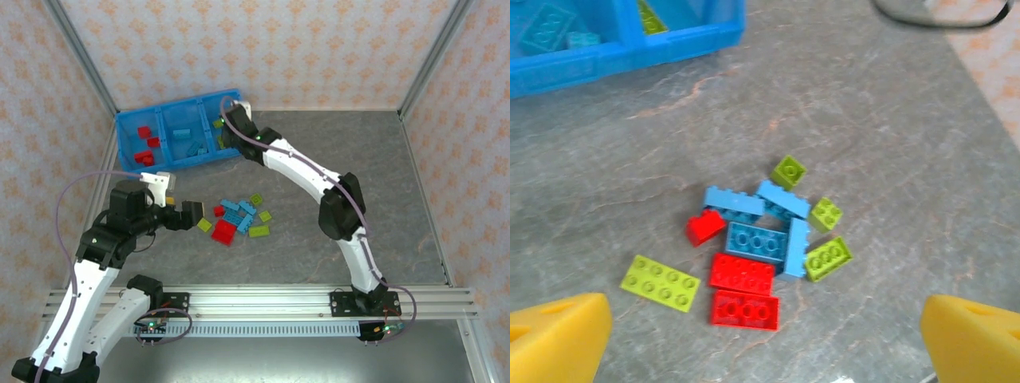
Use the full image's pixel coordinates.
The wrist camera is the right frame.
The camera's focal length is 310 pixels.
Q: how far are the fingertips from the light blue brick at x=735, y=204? approx 9.4 inches
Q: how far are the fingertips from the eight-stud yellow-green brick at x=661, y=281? approx 8.6 inches
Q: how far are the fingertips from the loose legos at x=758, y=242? approx 9.6 inches
